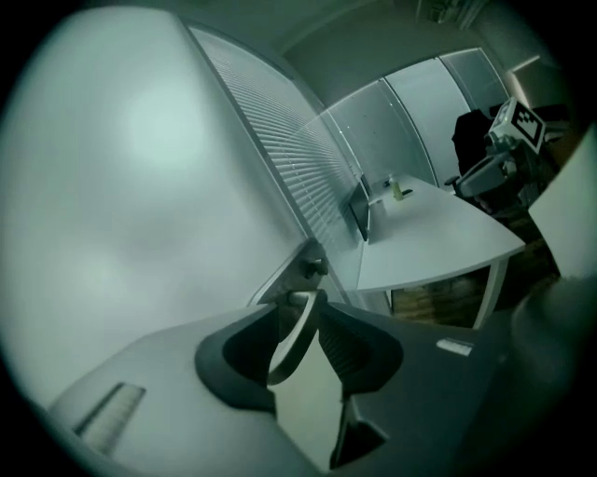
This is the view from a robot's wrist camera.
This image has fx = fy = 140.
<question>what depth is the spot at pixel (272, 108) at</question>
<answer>Approx. 17.2 inches</answer>
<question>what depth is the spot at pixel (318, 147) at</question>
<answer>Approx. 27.6 inches</answer>
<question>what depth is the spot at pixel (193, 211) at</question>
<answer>Approx. 6.4 inches</answer>
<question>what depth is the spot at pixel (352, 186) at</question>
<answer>Approx. 41.0 inches</answer>
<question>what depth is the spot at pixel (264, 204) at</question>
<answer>Approx. 10.7 inches</answer>
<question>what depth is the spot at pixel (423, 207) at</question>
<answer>Approx. 25.6 inches</answer>
